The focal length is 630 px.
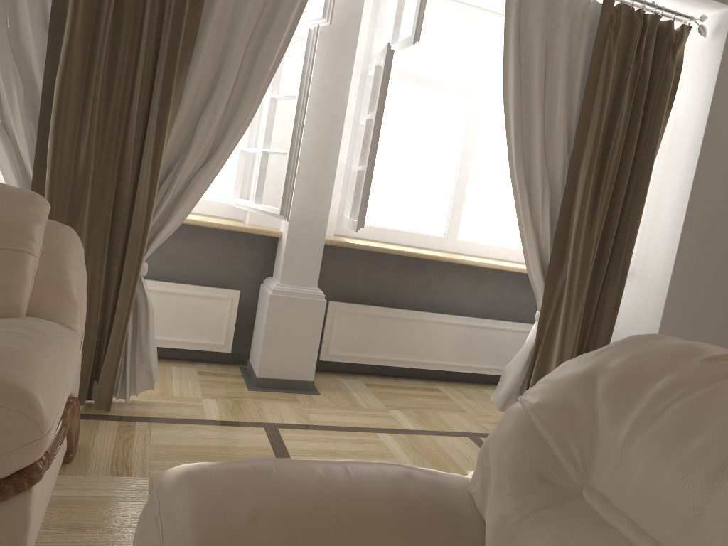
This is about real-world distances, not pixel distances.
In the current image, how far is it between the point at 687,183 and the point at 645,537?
2.91 metres

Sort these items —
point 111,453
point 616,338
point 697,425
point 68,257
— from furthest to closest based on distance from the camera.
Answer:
point 616,338 → point 111,453 → point 68,257 → point 697,425

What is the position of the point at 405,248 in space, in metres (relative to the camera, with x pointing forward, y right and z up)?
(3.72, 0.25, 0.14)

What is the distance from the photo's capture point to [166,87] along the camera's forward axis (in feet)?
8.15

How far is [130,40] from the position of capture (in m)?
2.48

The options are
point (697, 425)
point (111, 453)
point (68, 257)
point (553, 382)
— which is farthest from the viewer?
point (111, 453)

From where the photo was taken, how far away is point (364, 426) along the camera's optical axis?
295 cm

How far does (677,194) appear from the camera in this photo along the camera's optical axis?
335 cm

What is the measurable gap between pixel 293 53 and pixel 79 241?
5.75 feet

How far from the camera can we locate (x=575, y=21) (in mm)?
3109

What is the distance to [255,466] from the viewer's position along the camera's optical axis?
1.08 m

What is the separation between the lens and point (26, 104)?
247 centimetres

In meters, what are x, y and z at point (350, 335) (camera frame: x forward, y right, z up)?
(3.67, -0.08, -0.37)

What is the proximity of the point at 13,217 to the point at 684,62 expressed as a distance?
3.32m

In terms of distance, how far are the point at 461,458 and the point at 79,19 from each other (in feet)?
7.70

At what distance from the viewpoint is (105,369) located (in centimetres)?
259

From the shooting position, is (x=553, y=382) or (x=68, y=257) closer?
(x=553, y=382)

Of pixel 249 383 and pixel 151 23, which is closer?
pixel 151 23

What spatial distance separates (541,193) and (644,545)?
2524 millimetres

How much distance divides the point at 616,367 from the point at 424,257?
2.55 m

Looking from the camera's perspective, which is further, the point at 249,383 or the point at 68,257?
the point at 249,383

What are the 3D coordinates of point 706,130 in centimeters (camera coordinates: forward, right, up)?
(323, 175, 73)

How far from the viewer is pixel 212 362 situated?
11.6ft
